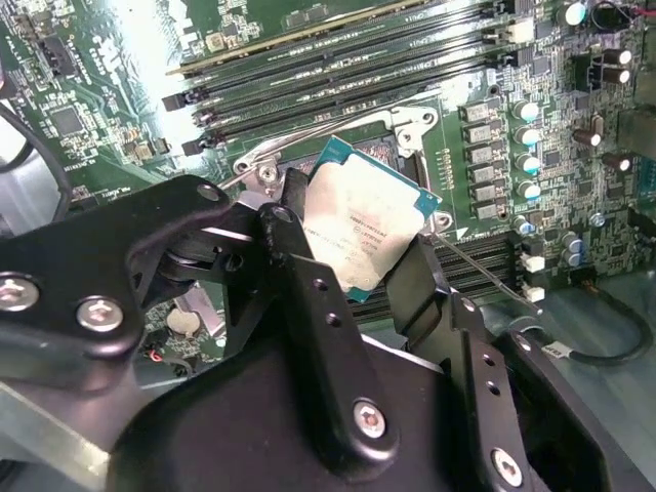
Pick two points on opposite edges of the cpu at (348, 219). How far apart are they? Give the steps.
Real span ≈ 4.2 cm
Edges: (306, 193), (403, 253)
Span in the image = √((403 − 306)² + (253 − 193)²) = 114 px
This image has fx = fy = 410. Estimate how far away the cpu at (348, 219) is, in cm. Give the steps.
Distance from the camera = focal length × real span ÷ span in the image = 410 × 4.2 ÷ 114 = 15.1 cm
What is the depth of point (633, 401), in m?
0.173
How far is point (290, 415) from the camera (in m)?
0.065
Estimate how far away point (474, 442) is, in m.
0.069
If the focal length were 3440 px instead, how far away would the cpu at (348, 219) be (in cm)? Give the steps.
Distance from the camera = focal length × real span ÷ span in the image = 3440 × 4.2 ÷ 114 = 126.7 cm
